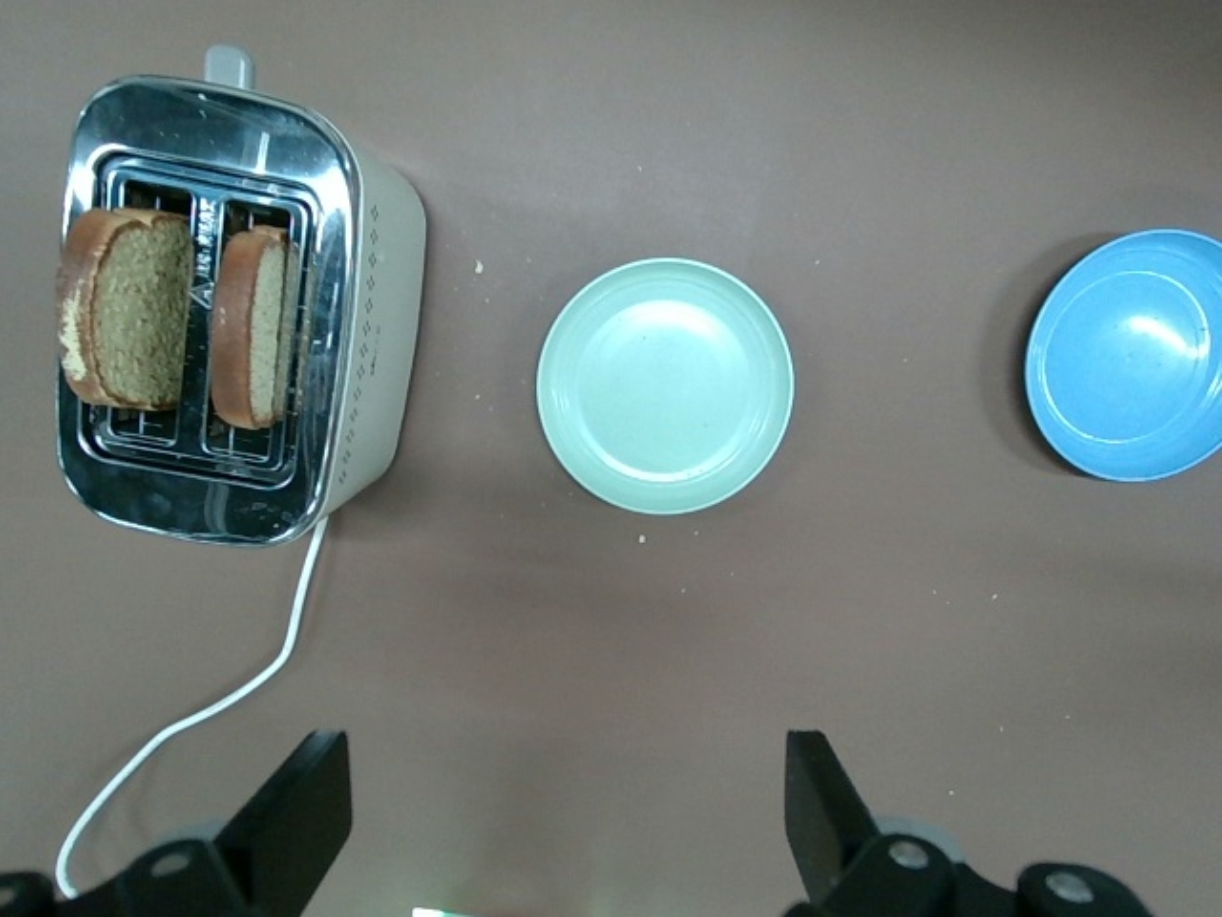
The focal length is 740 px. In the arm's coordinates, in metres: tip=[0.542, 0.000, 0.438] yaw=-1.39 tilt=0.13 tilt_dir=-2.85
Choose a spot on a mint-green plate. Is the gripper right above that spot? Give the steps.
Mint-green plate: pixel (663, 392)
Spot straight below the gripper: (595, 423)
Error right in the image ≈ 0.055 m
Error up in the image ≈ 0.023 m
Image right, in the arm's axes = (cos(yaw), sin(yaw)) = (cos(-1.39), sin(-1.39)) = (0.180, -0.984)
Image up, in the arm's axes = (-sin(yaw), cos(yaw)) = (0.984, 0.180)
Move = error right * image right + error up * image up = 0.055 * (0.180, -0.984) + 0.023 * (0.984, 0.180) = (0.033, -0.050) m
New position = tip + move = (0.542, 0.000) + (0.033, -0.050) = (0.575, -0.050) m
Length of the move = sqrt(0.033^2 + (-0.050)^2) = 0.060 m
Lined up (within 0.02 m)? 0.060 >= 0.02, so no
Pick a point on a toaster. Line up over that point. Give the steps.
Toaster: pixel (231, 157)
Spot straight below the gripper: (595, 423)
Error right in the image ≈ -0.182 m
Error up in the image ≈ 0.173 m
Image right, in the arm's axes = (cos(yaw), sin(yaw)) = (cos(-1.39), sin(-1.39)) = (0.180, -0.984)
Image up, in the arm's axes = (-sin(yaw), cos(yaw)) = (0.984, 0.180)
Move = error right * image right + error up * image up = -0.182 * (0.180, -0.984) + 0.173 * (0.984, 0.180) = (0.137, 0.210) m
New position = tip + move = (0.542, 0.000) + (0.137, 0.210) = (0.679, 0.210) m
Length of the move = sqrt(0.137^2 + 0.210^2) = 0.251 m
Lined up to begin with (within 0.02 m)? 0.251 >= 0.02, so no
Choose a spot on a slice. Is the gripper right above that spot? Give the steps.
Slice: pixel (125, 262)
Spot straight below the gripper: (595, 423)
Error right in the image ≈ -0.231 m
Error up in the image ≈ 0.121 m
Image right, in the arm's axes = (cos(yaw), sin(yaw)) = (cos(-1.39), sin(-1.39)) = (0.180, -0.984)
Image up, in the arm's axes = (-sin(yaw), cos(yaw)) = (0.984, 0.180)
Move = error right * image right + error up * image up = -0.231 * (0.180, -0.984) + 0.121 * (0.984, 0.180) = (0.077, 0.249) m
New position = tip + move = (0.542, 0.000) + (0.077, 0.249) = (0.619, 0.249) m
Length of the move = sqrt(0.077^2 + 0.249^2) = 0.261 m
Lined up (within 0.02 m)? 0.261 >= 0.02, so no
